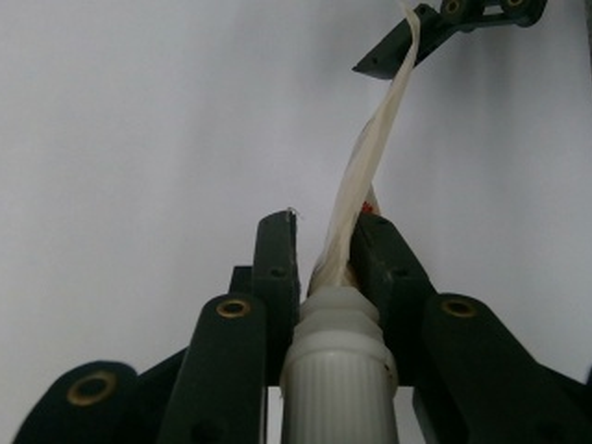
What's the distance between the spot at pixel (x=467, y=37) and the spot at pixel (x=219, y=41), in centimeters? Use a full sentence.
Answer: A string stretched from the spot at pixel (x=467, y=37) to the spot at pixel (x=219, y=41) would measure 16.3 centimetres.
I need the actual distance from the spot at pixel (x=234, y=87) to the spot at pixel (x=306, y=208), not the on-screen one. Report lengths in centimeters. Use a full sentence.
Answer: The Euclidean distance from the spot at pixel (x=234, y=87) to the spot at pixel (x=306, y=208) measures 9.7 centimetres.
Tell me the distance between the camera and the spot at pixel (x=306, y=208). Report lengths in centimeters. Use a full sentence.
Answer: The depth of the spot at pixel (x=306, y=208) is 23.9 centimetres.
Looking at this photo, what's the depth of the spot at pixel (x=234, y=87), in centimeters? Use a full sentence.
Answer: Measured from the camera, the spot at pixel (x=234, y=87) is 26.5 centimetres away.
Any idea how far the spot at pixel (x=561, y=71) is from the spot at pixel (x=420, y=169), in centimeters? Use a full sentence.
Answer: The real-world distance between the spot at pixel (x=561, y=71) and the spot at pixel (x=420, y=169) is approximately 10.5 centimetres.
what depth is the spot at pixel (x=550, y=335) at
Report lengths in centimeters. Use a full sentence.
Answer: From the viewpoint of this photo, the spot at pixel (x=550, y=335) is 20.7 centimetres away.
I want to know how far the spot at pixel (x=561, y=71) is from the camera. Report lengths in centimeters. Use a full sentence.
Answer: The distance between the camera and the spot at pixel (x=561, y=71) comes out to 24.5 centimetres.
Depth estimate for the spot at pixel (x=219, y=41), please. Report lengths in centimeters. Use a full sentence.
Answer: In this image, the depth of the spot at pixel (x=219, y=41) is roughly 27.6 centimetres.
